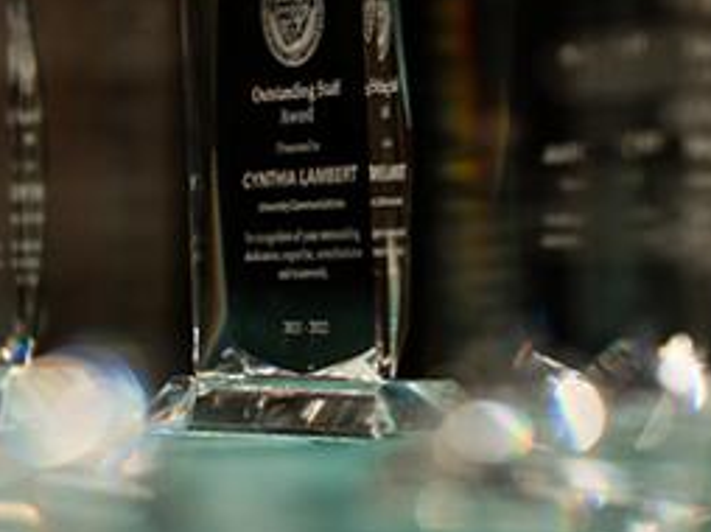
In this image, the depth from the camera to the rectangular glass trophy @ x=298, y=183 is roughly 1191 millimeters.
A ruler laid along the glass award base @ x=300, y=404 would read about 111 millimeters.
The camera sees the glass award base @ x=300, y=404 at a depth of 1180 millimeters.
